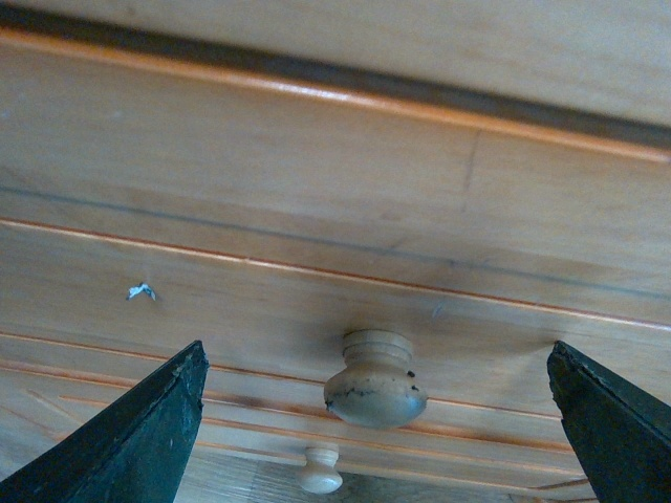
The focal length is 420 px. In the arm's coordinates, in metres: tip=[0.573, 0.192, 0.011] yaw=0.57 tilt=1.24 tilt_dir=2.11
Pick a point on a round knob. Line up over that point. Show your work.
Round knob: at (376, 380)
Where the gripper would land: (368, 350)
Offset right in the picture ~ 0.001 m
Offset up in the picture ~ -0.009 m
Picture right, in the arm's axes = (cos(yaw), sin(yaw)) = (cos(0.57), sin(0.57)) = (0.842, 0.540)
Picture up, in the arm's axes = (-sin(yaw), cos(yaw)) = (-0.540, 0.842)
Move = offset right * picture right + offset up * picture up = 0.001 * (0.842, 0.540) + (-0.009) * (-0.540, 0.842) = (0.006, -0.007) m
Goal = tip + move = (0.573, 0.192) + (0.006, -0.007) = (0.579, 0.185) m
Length of the move = sqrt(0.006**2 + (-0.007)**2) = 0.009 m
Already lined up (within 0.02 m)? 0.009 < 0.02, so yes
